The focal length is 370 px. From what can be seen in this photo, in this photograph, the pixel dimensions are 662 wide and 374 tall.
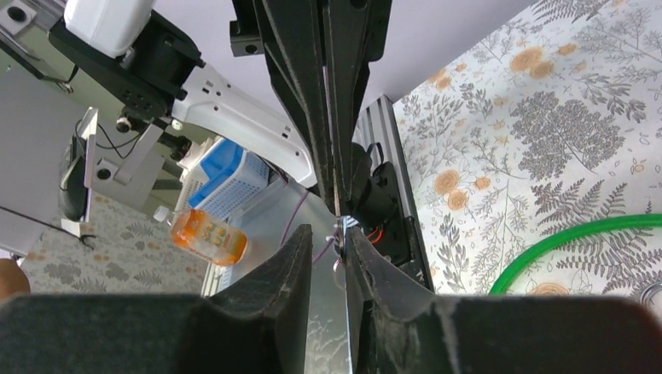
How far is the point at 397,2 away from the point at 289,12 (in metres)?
0.597

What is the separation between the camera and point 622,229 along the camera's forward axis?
1.114 feet

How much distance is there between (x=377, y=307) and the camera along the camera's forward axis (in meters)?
0.069

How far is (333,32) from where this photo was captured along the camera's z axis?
5.26 inches

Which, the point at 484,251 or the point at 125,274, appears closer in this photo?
the point at 484,251

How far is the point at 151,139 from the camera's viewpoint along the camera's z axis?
764 mm

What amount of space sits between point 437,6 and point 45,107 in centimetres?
228.4

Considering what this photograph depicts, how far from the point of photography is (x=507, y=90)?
0.536m

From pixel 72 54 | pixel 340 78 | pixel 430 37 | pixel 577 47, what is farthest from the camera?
pixel 430 37

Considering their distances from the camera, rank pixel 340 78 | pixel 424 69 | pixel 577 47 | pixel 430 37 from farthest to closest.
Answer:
pixel 424 69 → pixel 430 37 → pixel 577 47 → pixel 340 78

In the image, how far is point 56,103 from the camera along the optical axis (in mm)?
2102

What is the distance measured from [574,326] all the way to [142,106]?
0.446m

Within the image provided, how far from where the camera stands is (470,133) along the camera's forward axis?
1.782 ft

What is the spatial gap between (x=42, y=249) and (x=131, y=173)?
59.98 inches

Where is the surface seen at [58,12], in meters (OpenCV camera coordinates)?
(-0.457, -0.294, 0.611)

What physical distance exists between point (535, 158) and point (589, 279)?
16.2 cm

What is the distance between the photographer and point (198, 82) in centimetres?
41.4

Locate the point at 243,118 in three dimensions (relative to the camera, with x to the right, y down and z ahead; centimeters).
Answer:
(-10.3, -8.0, 43.3)

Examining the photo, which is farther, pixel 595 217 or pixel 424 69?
pixel 424 69

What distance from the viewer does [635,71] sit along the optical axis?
41.3 cm

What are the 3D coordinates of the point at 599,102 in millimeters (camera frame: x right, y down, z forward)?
(311, -98, 424)

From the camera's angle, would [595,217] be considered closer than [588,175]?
Yes

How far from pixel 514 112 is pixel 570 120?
0.256ft
